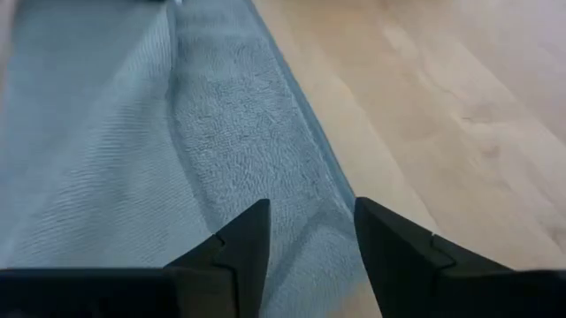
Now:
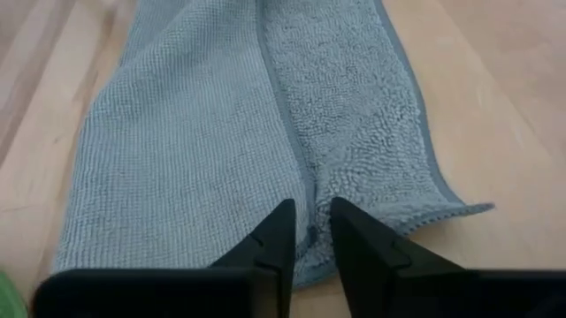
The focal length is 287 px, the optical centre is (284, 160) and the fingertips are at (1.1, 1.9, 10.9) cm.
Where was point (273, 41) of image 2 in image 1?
[189, 136]
